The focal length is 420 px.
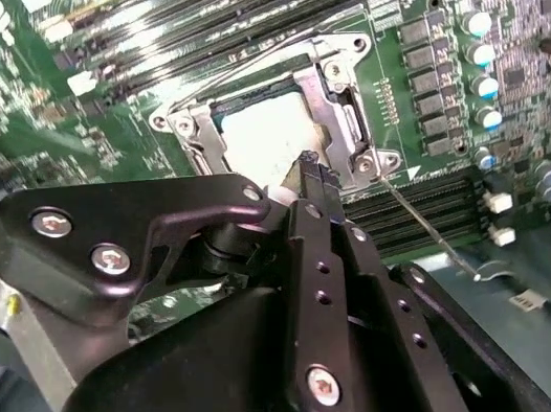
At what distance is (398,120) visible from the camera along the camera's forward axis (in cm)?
18.6

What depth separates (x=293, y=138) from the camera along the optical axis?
0.604 feet

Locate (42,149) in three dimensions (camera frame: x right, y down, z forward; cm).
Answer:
(-11.4, -2.8, 20.2)

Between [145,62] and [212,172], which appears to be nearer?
[145,62]

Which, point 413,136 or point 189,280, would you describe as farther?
point 413,136

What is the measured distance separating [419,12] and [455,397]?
14.5 centimetres

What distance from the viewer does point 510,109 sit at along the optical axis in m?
0.18

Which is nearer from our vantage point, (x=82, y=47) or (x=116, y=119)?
(x=82, y=47)

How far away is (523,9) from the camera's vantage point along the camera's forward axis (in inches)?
6.32

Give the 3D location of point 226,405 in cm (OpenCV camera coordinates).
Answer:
(-0.7, 2.9, 6.0)

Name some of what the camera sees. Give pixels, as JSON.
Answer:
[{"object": "wire lever", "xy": [435, 235]}]

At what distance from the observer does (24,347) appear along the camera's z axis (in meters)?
0.07

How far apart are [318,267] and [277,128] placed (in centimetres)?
10.2

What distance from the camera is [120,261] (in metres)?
0.07

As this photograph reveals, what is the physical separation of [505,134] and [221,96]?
0.13m

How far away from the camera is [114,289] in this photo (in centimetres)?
6.6

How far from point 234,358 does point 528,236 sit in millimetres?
197

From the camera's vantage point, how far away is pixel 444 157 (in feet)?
0.64
